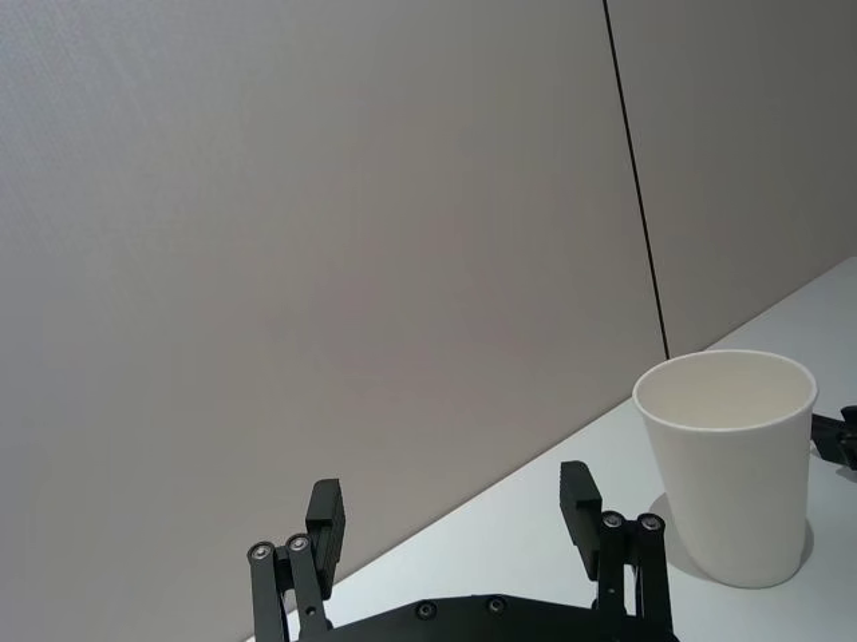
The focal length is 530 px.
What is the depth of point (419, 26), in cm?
35.7
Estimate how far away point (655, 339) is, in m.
0.51
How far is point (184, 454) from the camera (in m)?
0.32
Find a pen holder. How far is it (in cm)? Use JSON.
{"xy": [731, 462], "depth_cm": 24.2}
